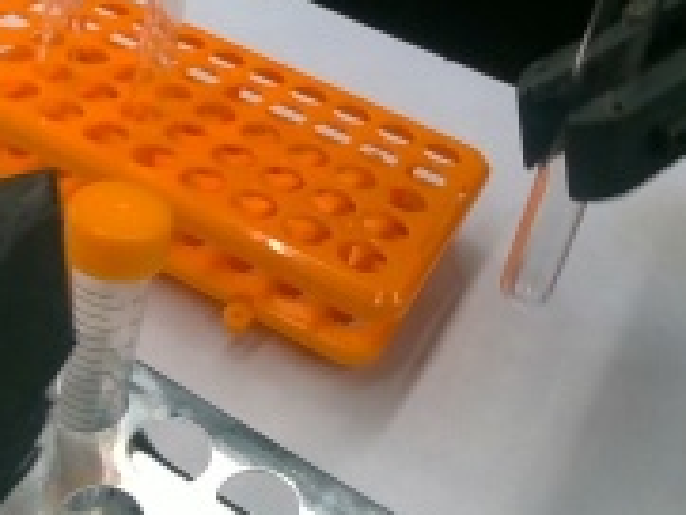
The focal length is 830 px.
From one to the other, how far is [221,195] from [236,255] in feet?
0.080

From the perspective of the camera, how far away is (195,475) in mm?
185

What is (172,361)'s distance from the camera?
30.3 cm

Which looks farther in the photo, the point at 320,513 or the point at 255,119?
the point at 255,119

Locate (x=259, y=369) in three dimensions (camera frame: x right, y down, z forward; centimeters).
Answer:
(-3.1, 4.1, 30.9)

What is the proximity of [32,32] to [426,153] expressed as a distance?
18.7cm

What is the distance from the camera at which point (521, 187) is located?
1.456 feet

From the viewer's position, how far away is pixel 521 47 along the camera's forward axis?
1.104 metres

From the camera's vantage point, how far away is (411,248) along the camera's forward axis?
0.998ft

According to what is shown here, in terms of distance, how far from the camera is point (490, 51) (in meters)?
1.133

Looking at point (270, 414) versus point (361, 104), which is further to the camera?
point (361, 104)

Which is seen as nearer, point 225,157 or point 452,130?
point 225,157

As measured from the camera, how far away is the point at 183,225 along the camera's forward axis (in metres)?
0.300

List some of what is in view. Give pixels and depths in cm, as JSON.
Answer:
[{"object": "orange-capped tube", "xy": [108, 293], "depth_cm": 16.5}, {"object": "orange rack", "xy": [252, 157], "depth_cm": 33.0}]

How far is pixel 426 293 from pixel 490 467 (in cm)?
8.8

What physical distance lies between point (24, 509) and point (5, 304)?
0.349 ft

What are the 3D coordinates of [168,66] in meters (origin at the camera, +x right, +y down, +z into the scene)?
(-0.078, -0.086, 0.363)

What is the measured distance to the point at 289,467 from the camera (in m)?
0.192
